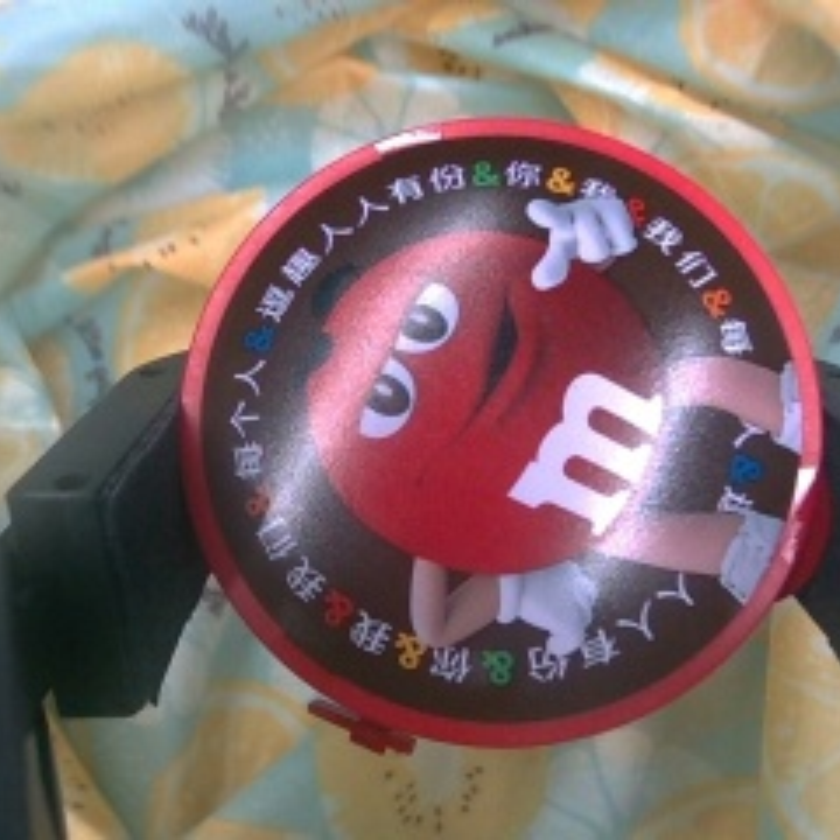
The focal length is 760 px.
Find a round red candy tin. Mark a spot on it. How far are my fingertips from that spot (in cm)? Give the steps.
Where the fingertips would meet: at (502, 434), depth ≈ 11.2 cm
Round red candy tin: at (502, 400), depth ≈ 8.5 cm
Ahead = object depth - fingertip depth = 8.5 - 11.2 = -2.7 cm
Right of the fingertips ≈ -0.2 cm
Down from the fingertips ≈ -0.4 cm
Straight-line distance = √(ahead² + right² + down²) = √((-2.7)² + (-0.2)² + (-0.4)²) = 2.7 cm
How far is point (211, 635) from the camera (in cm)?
15.6
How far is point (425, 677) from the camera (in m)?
0.082
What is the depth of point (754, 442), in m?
0.083
